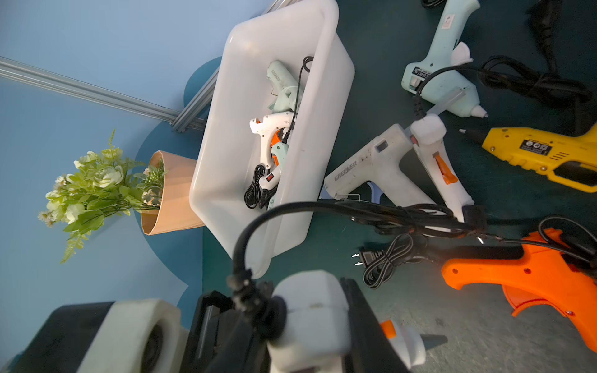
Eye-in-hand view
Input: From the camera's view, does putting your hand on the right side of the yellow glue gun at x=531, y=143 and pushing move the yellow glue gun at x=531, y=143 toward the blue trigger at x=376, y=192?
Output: yes
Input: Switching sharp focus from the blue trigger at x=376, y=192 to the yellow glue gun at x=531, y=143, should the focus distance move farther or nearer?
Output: nearer
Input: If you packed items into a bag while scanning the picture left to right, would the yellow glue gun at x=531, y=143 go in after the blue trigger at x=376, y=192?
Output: yes
